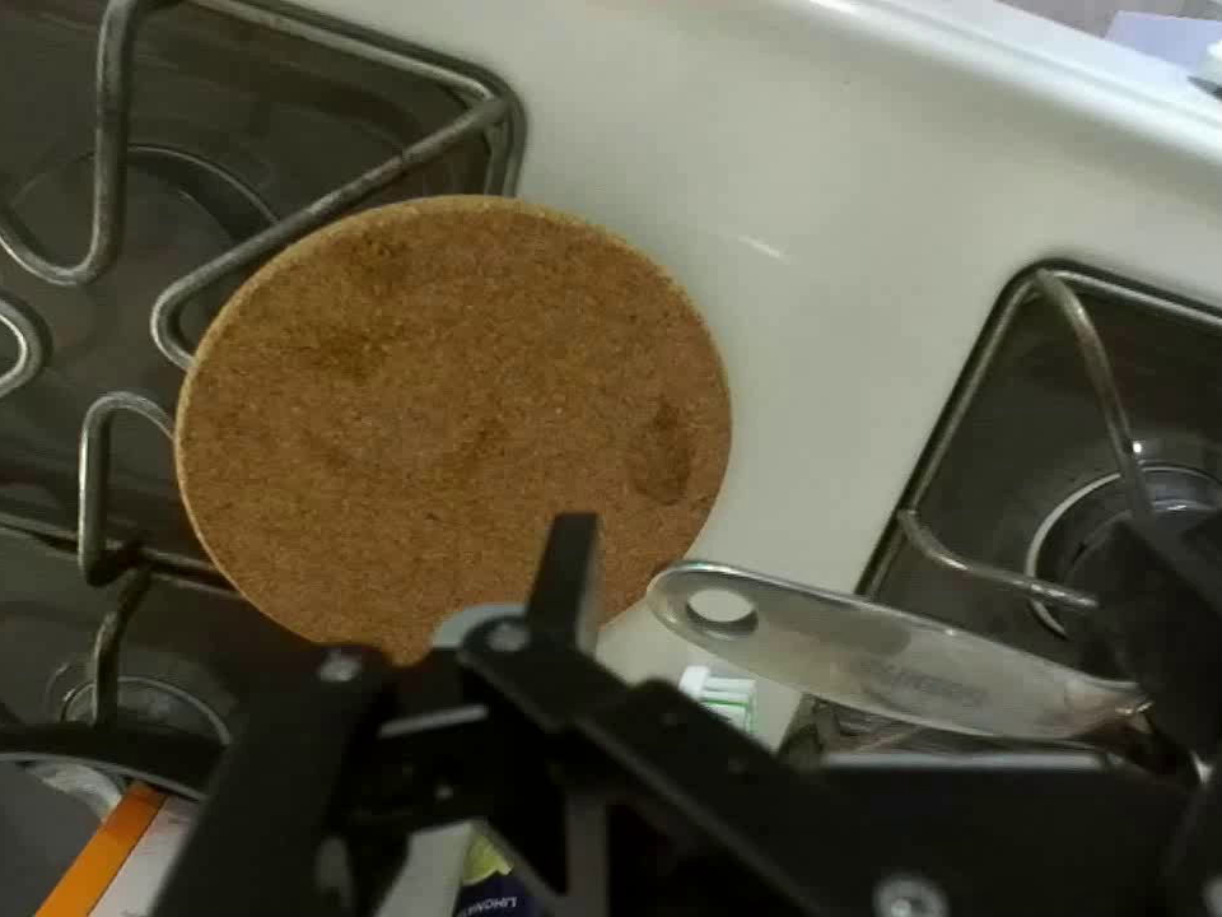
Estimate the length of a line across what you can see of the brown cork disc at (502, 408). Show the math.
Real size ≈ 17.9 cm
Edges: (176, 479), (720, 362)
Size in the image = √((720 - 176)² + (479 - 362)²) = 556 px
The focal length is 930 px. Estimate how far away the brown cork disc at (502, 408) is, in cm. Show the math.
Distance from the camera = focal length × real size / size in the image = 930 × 17.9 / 556 = 29.9 cm
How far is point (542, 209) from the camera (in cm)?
27.8
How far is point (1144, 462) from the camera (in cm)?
34.5
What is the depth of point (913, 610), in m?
0.386
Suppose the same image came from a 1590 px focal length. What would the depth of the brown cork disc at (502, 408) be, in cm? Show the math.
Distance from the camera = focal length × real size / size in the image = 1590 × 17.9 / 556 = 51.2 cm
